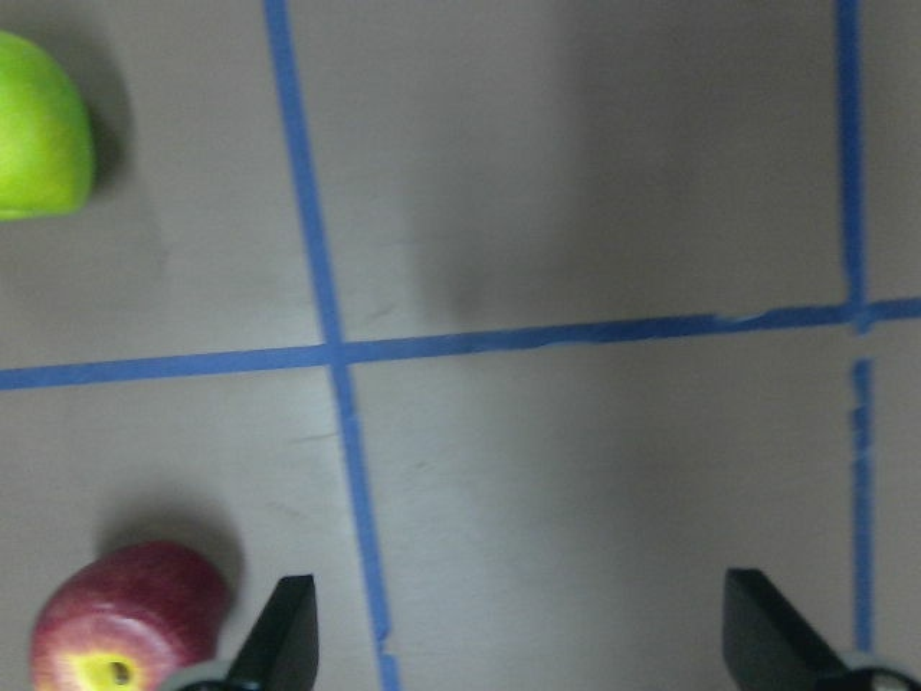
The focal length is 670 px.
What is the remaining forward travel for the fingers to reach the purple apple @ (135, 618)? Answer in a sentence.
In the pointing direction, the distance still to close between the jaws and the purple apple @ (135, 618) is 12.2cm.
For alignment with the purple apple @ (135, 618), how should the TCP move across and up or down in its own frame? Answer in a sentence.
The lateral and vertical move bringing the gripper in line with the purple apple @ (135, 618) is 15.7cm left and 7.5cm down.
